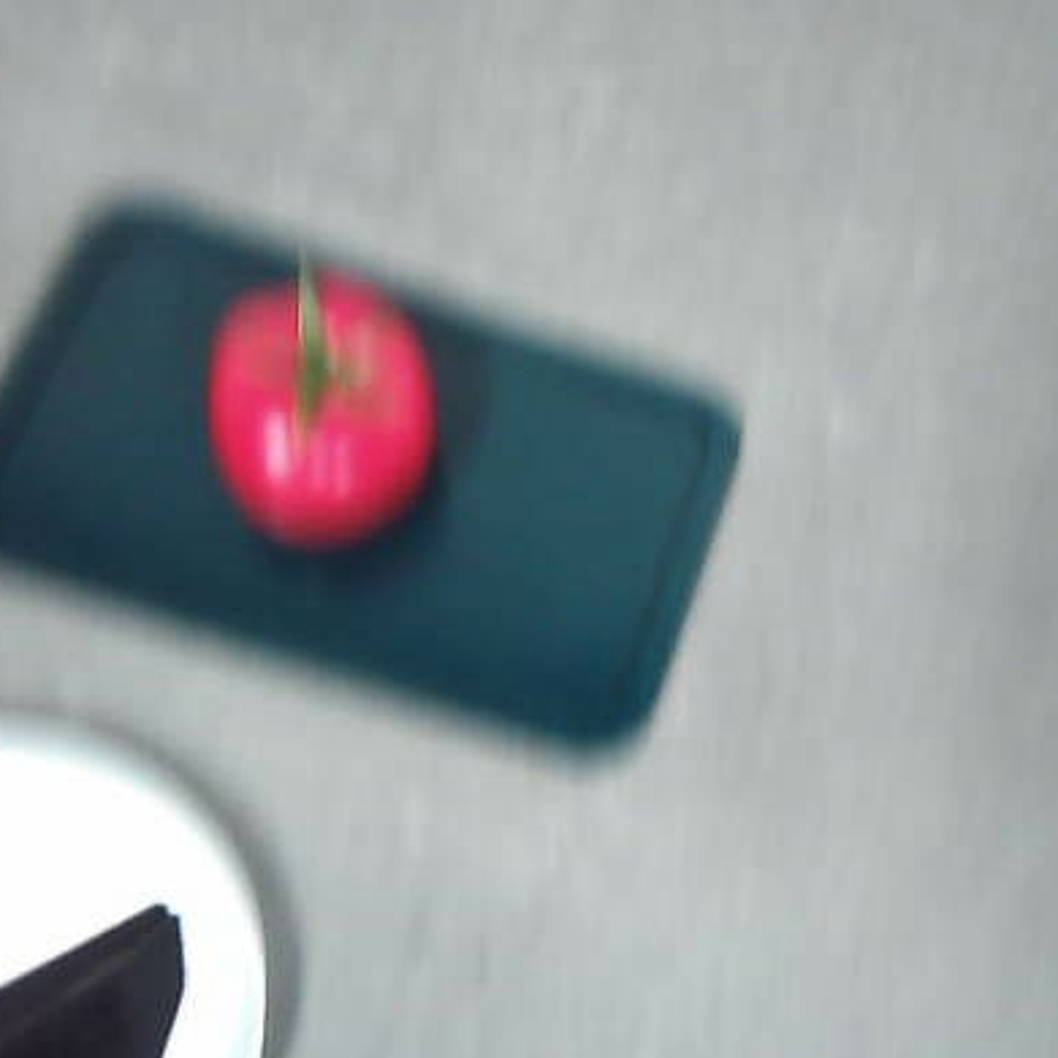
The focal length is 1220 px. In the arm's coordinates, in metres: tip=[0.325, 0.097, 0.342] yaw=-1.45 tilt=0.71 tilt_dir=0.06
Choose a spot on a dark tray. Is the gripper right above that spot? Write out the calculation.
Dark tray: at (530, 590)
Spot straight below the gripper: (574, 1034)
Error right in the image ≈ -0.021 m
Error up in the image ≈ 0.159 m
Image right, in the arm's axes = (cos(yaw), sin(yaw)) = (cos(-1.45), sin(-1.45)) = (0.121, -0.993)
Image up, in the arm's axes = (-sin(yaw), cos(yaw)) = (0.993, 0.121)
Move = error right · image right + error up · image up = -0.021 · (0.121, -0.993) + 0.159 · (0.993, 0.121) = (0.155, 0.040) m
Goal = tip + move = (0.325, 0.097) + (0.155, 0.040) = (0.480, 0.137) m
Distance to move = √(0.155² + 0.040²) = 0.160 m
Lined up (within 0.02 m)? 0.160 ≥ 0.02, so no
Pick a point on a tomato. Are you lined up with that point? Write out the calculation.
Tomato: at (324, 400)
Spot straight below the gripper: (574, 1034)
Error right in the image ≈ -0.089 m
Error up in the image ≈ 0.194 m
Image right, in the arm's axes = (cos(yaw), sin(yaw)) = (cos(-1.45), sin(-1.45)) = (0.121, -0.993)
Image up, in the arm's axes = (-sin(yaw), cos(yaw)) = (0.993, 0.121)
Move = error right · image right + error up · image up = -0.089 · (0.121, -0.993) + 0.194 · (0.993, 0.121) = (0.182, 0.112) m
Goal = tip + move = (0.325, 0.097) + (0.182, 0.112) = (0.507, 0.209) m
Distance to move = √(0.182² + 0.112²) = 0.214 m
Lined up (within 0.02 m)? 0.214 ≥ 0.02, so no
